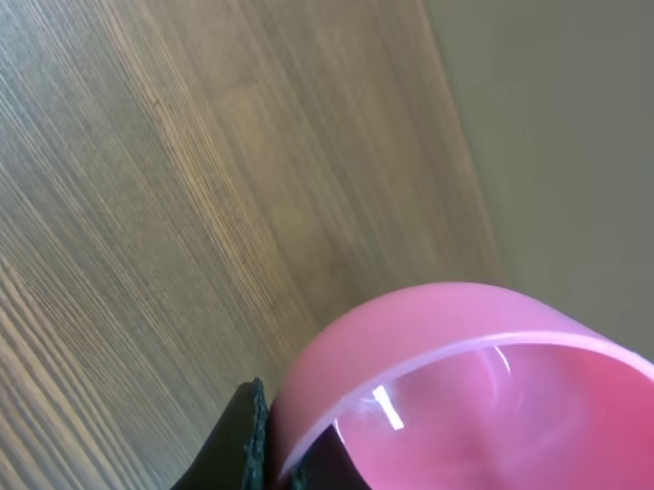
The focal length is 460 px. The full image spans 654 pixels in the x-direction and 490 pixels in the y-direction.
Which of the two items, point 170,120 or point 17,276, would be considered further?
point 170,120

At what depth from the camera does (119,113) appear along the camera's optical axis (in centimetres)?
27.6

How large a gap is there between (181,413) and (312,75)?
0.957ft

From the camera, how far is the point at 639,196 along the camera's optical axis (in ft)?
1.681

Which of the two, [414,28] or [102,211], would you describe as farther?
[414,28]

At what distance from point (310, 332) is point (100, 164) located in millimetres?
210

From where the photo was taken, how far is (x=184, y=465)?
29.9 centimetres

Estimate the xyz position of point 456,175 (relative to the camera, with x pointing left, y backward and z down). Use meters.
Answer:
(-0.154, -0.569, -0.083)

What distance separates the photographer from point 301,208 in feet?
1.258

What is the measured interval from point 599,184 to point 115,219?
0.500m

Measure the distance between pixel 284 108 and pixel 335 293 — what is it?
0.538 feet

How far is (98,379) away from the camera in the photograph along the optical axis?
0.261 meters

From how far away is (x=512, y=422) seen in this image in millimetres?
101

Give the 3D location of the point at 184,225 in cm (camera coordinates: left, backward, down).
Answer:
(9.8, -30.5, -1.4)

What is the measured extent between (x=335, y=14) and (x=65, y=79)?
0.854 ft

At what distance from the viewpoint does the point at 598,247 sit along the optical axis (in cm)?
56.6

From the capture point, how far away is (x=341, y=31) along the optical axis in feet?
1.408

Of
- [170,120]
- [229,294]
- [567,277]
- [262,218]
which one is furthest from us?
[567,277]

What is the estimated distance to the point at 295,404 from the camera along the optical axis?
0.240ft

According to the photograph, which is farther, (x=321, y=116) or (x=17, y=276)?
(x=321, y=116)

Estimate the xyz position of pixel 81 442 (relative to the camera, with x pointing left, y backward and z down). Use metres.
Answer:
(0.144, -0.252, 0.116)

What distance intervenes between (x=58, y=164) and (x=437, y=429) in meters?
0.246

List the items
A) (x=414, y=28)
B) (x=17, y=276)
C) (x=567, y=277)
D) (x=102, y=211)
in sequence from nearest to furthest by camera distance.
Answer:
(x=17, y=276)
(x=102, y=211)
(x=414, y=28)
(x=567, y=277)
